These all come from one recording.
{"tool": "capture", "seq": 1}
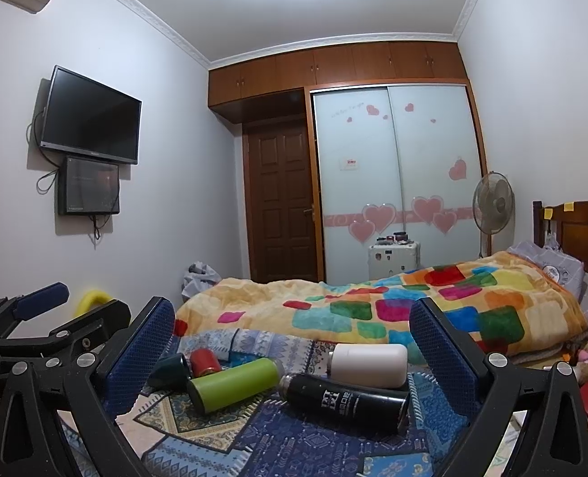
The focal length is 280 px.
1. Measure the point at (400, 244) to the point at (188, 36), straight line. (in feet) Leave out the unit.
8.2
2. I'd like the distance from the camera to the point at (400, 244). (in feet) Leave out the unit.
6.2
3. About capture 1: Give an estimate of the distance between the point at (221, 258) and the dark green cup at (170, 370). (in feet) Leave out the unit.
7.7
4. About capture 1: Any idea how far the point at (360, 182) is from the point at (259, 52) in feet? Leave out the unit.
5.4
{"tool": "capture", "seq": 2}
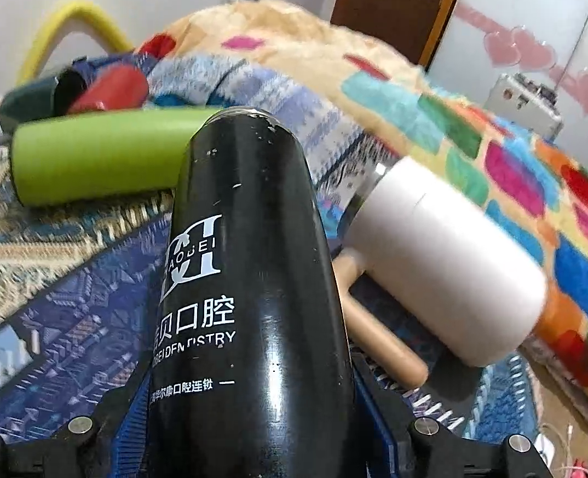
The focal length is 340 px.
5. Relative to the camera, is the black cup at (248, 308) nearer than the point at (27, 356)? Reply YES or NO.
YES.
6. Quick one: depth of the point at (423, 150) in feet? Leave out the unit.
1.6
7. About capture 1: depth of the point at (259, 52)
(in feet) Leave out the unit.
7.5
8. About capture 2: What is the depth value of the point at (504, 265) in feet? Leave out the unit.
0.6
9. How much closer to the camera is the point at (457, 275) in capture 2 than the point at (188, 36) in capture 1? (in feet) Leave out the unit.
5.6
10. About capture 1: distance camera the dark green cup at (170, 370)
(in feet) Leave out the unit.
1.5
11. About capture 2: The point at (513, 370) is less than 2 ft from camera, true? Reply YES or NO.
YES.
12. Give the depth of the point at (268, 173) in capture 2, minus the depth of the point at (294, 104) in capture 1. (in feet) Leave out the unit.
-8.3
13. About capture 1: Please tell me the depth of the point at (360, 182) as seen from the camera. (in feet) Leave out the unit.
7.4
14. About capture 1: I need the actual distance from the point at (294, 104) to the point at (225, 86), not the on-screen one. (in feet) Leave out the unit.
2.4
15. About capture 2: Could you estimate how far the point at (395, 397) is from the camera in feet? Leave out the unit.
0.3
